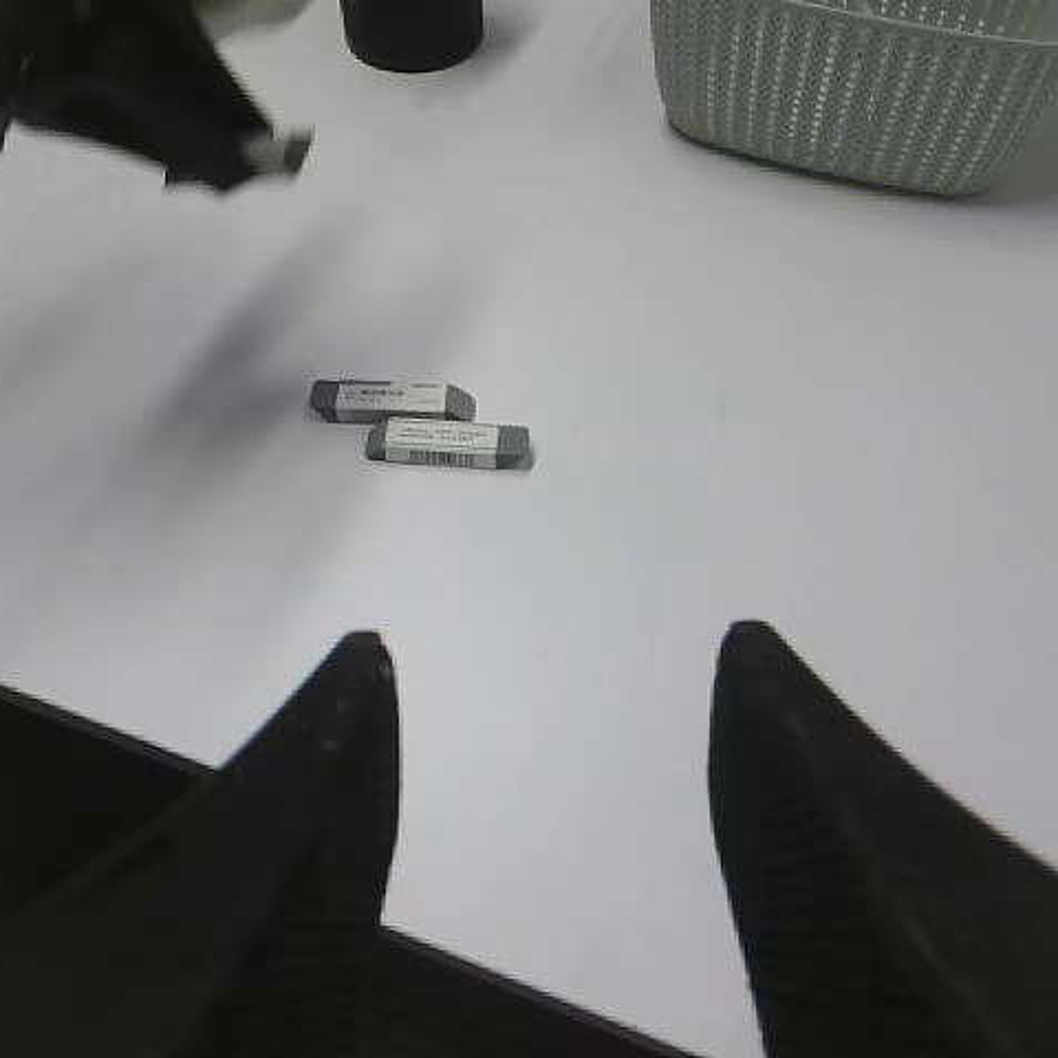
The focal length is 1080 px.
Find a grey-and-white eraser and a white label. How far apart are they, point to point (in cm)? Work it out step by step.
Grey-and-white eraser: pixel (417, 441), depth ~ 41.7 cm
White label: pixel (402, 397), depth ~ 42.9 cm
Offset across the image ~ 2.0 cm
Depth offset = 42.9 - 41.7 = 1.2 cm
Distance = sqrt(offset across the image**2 + depth offset**2) = sqrt(2.0**2 + 1.2**2) = 2.3 cm
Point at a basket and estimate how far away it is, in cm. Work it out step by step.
Pixel: (902, 93)
Opposite edges: (664, 98), (1056, 98)
Size in pixels = 1056 - 664 = 392 px
Real size ~ 17.4 cm
Distance from the camera = focal length * real size / size in pixels = 1080 * 17.4 / 392 = 47.9 cm
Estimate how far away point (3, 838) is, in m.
0.994
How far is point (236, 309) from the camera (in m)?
0.469
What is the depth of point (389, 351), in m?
0.456
